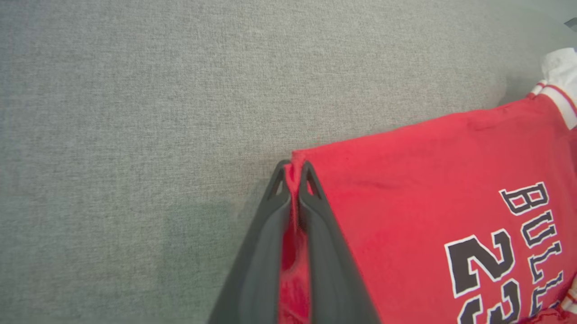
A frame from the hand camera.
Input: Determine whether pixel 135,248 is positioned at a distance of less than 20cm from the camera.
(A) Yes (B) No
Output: (A)
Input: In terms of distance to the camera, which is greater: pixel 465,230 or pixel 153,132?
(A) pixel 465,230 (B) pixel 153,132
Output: (A)
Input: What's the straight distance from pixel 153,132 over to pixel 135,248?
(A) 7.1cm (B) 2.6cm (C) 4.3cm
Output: (A)
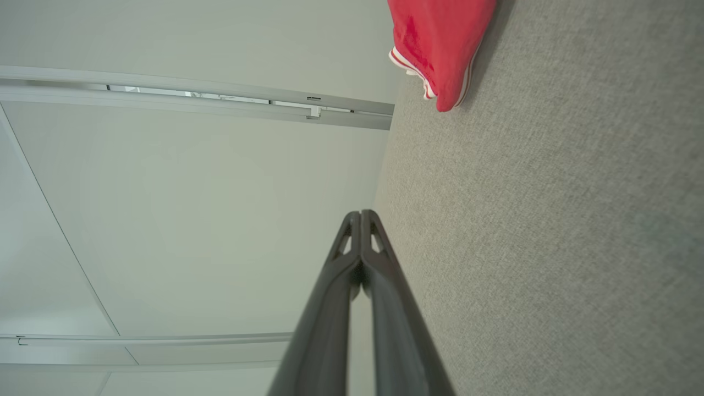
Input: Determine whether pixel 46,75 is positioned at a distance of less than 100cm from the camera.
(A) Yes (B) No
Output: (A)
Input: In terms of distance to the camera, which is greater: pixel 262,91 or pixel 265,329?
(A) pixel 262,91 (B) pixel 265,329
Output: (B)
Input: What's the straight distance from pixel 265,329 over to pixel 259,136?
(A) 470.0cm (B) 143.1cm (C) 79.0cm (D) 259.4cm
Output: (C)
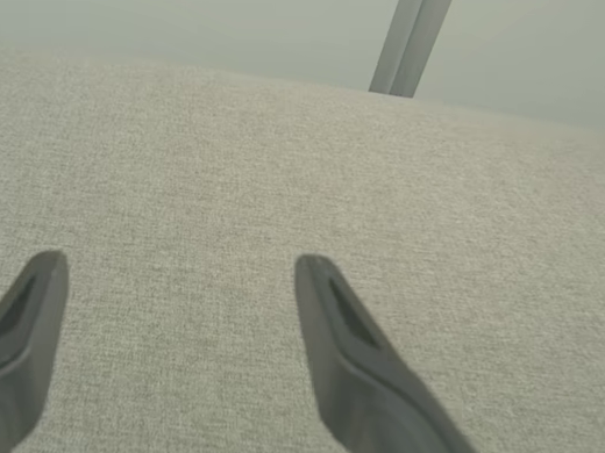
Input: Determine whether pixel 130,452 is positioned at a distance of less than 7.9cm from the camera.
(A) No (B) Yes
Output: (A)
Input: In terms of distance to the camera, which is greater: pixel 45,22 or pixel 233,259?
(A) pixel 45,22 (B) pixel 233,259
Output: (A)
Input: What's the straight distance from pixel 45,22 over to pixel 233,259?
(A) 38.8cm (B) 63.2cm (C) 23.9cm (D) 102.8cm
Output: (B)
